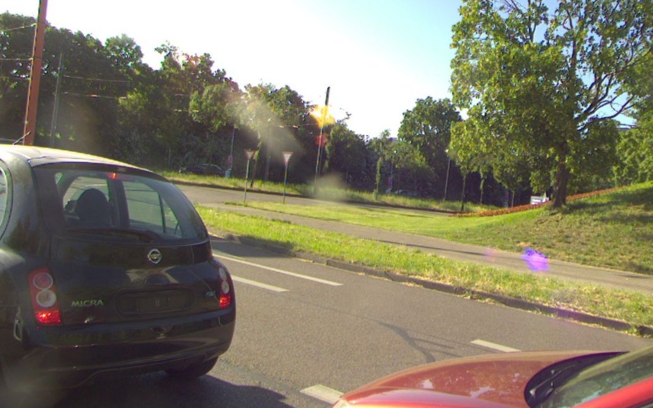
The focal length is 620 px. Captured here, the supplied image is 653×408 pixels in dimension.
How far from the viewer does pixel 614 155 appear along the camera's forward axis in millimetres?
19340

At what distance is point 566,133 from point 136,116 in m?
65.7

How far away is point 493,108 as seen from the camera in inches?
786

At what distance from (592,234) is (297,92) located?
6198cm

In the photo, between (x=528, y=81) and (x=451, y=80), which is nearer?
(x=528, y=81)

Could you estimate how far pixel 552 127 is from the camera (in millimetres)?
21648

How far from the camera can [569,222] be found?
2149 centimetres

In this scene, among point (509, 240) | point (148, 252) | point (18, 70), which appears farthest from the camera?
point (18, 70)

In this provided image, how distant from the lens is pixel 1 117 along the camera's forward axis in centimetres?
6634

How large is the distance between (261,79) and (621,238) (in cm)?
3327

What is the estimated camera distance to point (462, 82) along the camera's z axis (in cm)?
2141

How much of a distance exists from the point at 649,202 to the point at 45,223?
21.8 metres

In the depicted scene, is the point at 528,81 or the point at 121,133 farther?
the point at 121,133

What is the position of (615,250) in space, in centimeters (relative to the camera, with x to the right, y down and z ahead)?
(862, 135, 1778)

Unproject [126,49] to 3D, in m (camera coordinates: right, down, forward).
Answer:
(-23.51, -17.81, 77.87)

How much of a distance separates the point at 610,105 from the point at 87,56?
2224 inches

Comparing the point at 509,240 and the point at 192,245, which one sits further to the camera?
the point at 509,240

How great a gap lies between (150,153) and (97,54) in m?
12.2

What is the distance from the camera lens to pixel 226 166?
7721cm

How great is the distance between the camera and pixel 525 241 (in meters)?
20.3

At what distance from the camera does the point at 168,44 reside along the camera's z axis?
3071 inches

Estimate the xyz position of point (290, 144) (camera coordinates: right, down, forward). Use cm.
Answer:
(-414, -693, 7655)

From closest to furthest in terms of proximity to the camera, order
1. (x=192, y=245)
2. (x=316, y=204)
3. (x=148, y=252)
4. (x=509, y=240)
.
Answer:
(x=148, y=252), (x=192, y=245), (x=509, y=240), (x=316, y=204)
